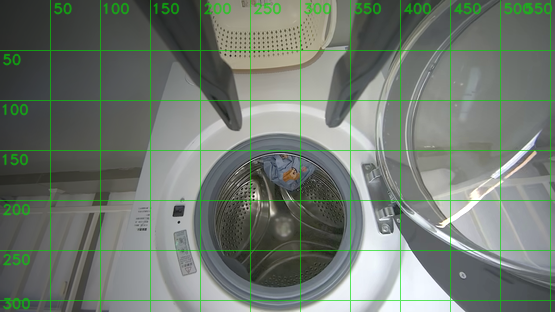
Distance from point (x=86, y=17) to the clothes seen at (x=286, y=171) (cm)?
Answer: 61.2 centimetres.
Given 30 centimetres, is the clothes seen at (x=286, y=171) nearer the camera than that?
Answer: No.
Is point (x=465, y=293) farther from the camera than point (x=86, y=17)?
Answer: No.
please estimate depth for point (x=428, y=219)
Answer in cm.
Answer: 21.5 centimetres.
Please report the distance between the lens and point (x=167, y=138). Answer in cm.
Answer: 46.1 centimetres.
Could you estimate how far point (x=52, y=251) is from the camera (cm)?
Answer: 113.8 centimetres.
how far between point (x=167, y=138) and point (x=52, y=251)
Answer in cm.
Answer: 137.8 centimetres.
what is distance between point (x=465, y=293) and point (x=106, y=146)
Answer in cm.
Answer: 131.6 centimetres.
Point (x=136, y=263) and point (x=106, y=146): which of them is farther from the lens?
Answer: Point (x=106, y=146).
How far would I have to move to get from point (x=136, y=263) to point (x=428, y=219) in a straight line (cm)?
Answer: 43.4 centimetres.
